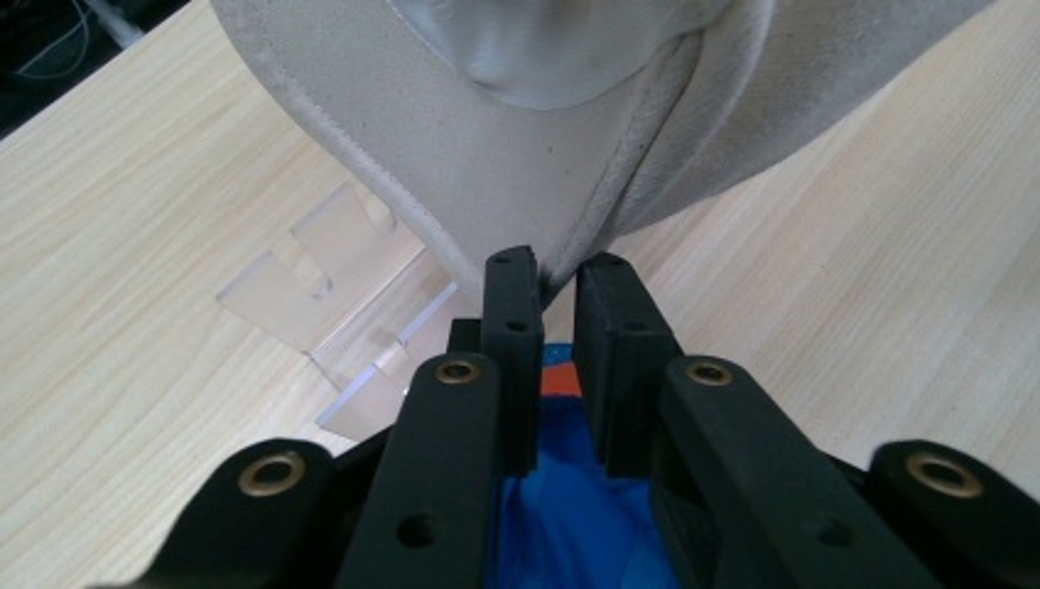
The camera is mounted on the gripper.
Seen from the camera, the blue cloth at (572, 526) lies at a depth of 6.9 inches.
